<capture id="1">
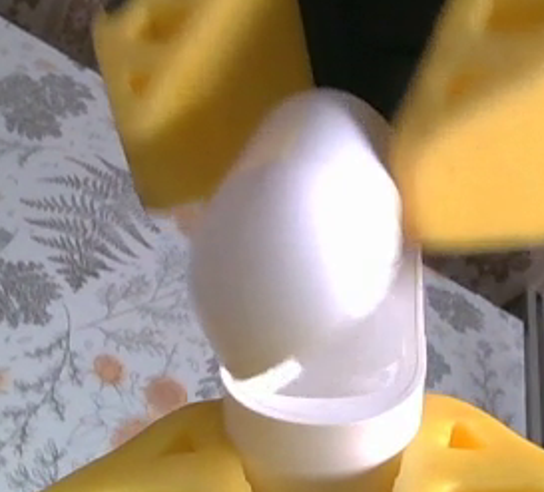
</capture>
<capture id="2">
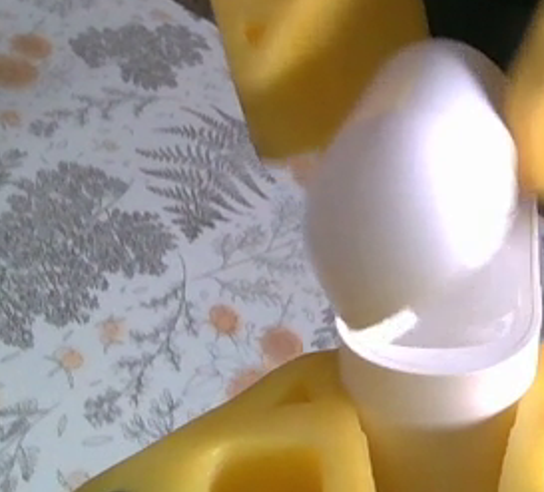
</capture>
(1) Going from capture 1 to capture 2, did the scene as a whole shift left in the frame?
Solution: No
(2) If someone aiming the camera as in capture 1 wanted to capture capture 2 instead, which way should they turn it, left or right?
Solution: Left
